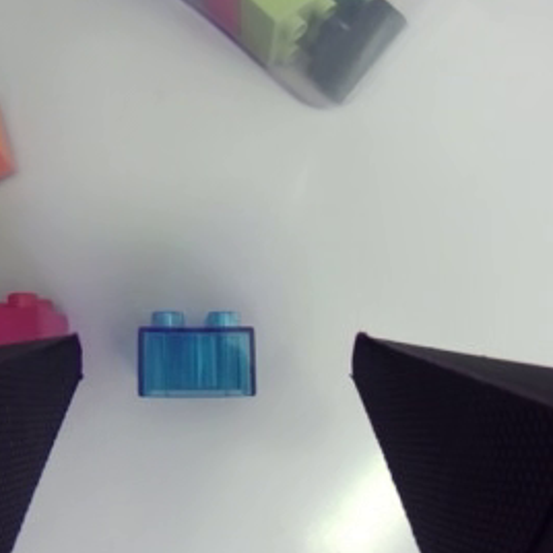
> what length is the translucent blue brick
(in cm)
around 3.2cm
